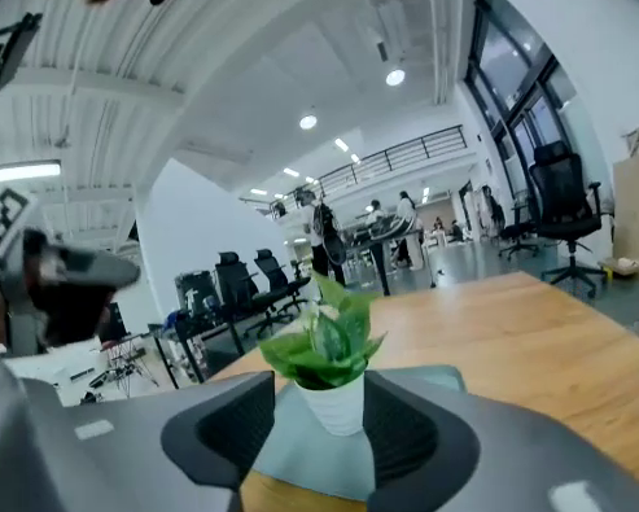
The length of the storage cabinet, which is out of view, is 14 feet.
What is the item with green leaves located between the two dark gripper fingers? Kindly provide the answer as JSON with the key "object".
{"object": "potted plant"}

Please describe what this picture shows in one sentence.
The picture shows a gripper positioned around a small potted plant on a wooden table in a bright, spacious office where several people are visible in the background.

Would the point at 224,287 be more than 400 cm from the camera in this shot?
No.

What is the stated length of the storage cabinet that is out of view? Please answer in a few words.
14 feet

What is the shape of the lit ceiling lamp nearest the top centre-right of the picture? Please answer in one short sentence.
The lamp is round.

